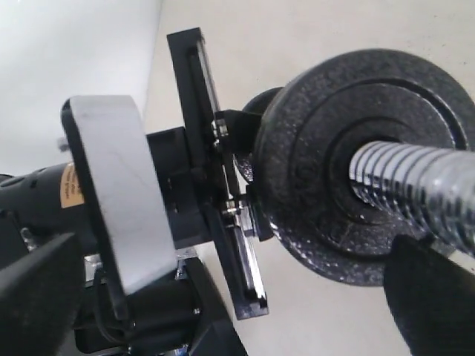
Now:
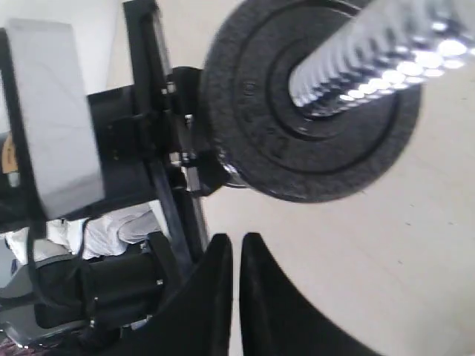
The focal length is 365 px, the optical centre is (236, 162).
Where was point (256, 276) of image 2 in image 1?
on the gripper
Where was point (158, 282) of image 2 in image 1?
[195, 311]
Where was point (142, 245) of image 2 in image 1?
[178, 271]
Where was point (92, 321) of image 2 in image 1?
[129, 348]
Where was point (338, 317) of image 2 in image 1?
out of view
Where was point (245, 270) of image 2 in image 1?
on the gripper
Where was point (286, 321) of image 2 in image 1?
on the gripper
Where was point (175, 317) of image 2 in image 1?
on the gripper
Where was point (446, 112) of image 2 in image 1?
out of view
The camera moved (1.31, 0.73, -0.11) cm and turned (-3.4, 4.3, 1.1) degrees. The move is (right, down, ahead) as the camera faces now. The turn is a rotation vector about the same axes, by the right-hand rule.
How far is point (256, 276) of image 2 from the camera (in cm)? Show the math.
Match in image 1: it moves with the camera, so can't triangulate
Depth by eye ≈ 8.8 cm
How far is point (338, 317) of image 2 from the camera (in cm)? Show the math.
Match in image 1: out of view, so can't triangulate
Depth by eye ≈ 29.9 cm
